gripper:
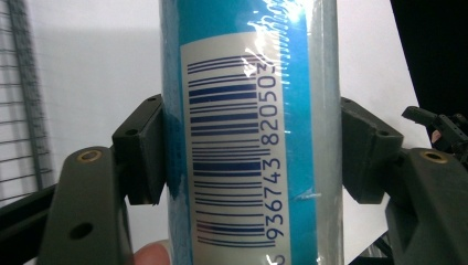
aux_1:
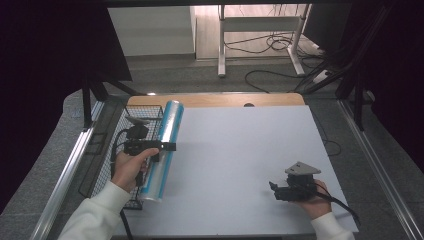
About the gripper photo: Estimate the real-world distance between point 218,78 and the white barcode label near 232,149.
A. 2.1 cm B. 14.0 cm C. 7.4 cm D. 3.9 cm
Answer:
A
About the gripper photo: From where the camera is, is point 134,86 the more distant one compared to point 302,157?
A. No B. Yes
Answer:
B
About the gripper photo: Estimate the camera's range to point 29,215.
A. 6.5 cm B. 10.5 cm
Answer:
A
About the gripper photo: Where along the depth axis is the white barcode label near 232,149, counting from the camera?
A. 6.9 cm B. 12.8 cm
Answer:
A
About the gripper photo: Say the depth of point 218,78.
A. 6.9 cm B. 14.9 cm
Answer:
A
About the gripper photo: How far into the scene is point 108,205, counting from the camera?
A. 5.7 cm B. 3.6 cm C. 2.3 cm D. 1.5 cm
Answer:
A
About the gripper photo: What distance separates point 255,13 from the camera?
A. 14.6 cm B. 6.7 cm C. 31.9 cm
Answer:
B
